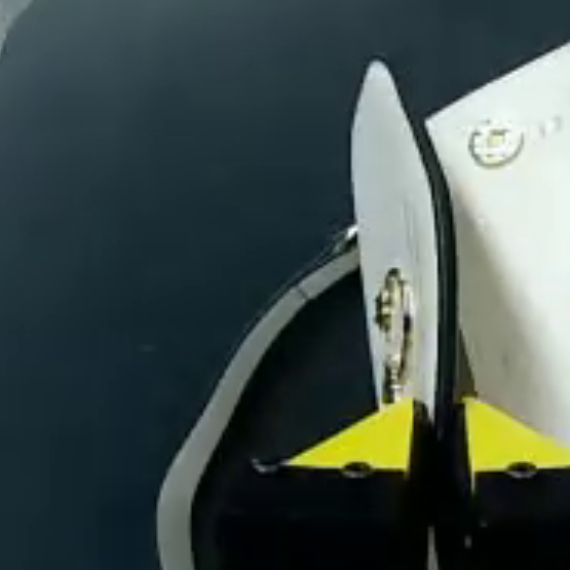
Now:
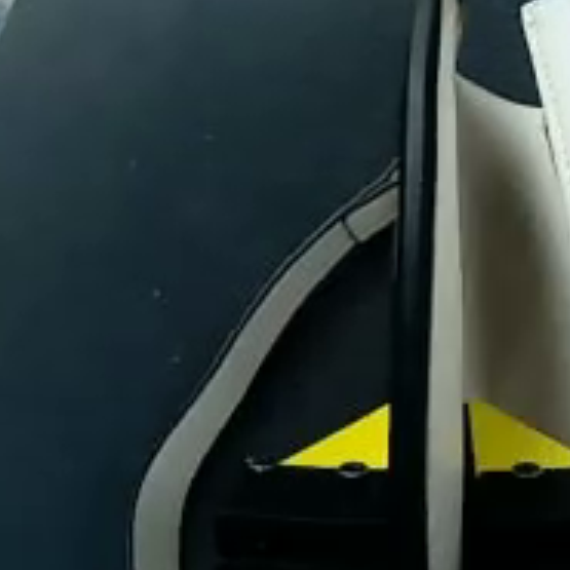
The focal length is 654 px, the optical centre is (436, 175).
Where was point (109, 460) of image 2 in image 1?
[122, 486]
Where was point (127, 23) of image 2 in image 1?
[101, 106]
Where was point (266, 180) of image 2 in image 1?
[232, 251]
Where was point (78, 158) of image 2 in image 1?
[70, 233]
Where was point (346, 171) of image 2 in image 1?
[295, 242]
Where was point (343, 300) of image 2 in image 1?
[298, 347]
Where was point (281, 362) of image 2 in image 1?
[254, 398]
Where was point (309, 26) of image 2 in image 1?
[259, 113]
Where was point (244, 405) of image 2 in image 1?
[228, 434]
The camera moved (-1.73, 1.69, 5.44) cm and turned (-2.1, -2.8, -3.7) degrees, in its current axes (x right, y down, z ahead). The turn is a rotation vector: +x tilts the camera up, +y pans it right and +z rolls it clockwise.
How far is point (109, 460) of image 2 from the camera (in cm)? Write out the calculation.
Match in image 1: (122, 486)
Lens distortion: too large to triangulate
Estimated depth ≈ 19.0 cm
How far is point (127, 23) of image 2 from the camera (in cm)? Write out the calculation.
Match in image 1: (101, 106)
Lens distortion: too large to triangulate
Estimated depth ≈ 37.4 cm
